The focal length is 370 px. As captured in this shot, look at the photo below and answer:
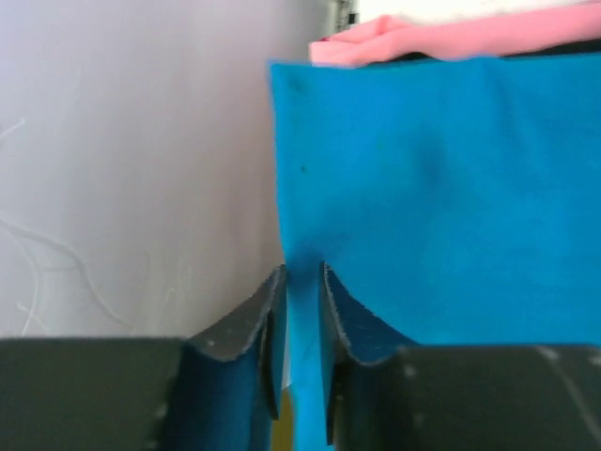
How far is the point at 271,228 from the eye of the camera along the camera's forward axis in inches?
13.29

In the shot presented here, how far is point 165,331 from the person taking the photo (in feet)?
0.833

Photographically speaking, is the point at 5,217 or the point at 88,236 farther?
the point at 88,236

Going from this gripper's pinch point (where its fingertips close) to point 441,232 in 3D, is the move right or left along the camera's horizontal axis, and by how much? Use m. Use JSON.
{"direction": "right", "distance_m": 0.063}

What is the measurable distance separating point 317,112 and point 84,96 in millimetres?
117

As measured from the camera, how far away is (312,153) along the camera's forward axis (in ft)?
0.530

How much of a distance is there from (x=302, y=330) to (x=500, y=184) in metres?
0.109

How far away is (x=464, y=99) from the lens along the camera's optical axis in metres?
0.166

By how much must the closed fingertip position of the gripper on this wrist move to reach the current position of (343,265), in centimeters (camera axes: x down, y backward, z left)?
(-0.2, -1.2, -1.8)

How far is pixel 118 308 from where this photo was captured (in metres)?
0.220

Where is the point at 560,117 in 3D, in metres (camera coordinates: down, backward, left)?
(-0.049, -0.164, -0.114)

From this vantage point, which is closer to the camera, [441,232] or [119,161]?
[441,232]

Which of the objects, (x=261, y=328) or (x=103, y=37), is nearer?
(x=261, y=328)

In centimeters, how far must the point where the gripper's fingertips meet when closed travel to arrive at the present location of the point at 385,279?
4.1

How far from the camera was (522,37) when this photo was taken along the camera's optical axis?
0.662 feet

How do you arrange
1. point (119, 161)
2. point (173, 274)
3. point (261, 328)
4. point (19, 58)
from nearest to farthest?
point (261, 328), point (19, 58), point (119, 161), point (173, 274)

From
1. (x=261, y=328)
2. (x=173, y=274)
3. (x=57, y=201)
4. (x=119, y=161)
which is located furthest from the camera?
(x=173, y=274)

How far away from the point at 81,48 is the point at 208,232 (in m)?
0.136

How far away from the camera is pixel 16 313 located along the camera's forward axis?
0.173m

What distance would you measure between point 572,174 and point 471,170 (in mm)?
43

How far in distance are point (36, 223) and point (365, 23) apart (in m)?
0.241

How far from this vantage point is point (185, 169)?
9.54 inches

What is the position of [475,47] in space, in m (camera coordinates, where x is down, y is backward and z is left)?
(-0.105, -0.214, -0.100)

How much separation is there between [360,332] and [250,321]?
26 millimetres

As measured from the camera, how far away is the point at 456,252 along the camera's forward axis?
165 mm

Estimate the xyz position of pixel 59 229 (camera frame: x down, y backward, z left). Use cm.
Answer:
(0.1, -18.3, 12.3)

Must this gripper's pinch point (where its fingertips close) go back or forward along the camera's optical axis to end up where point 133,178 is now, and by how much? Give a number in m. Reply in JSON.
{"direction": "forward", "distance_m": 0.063}
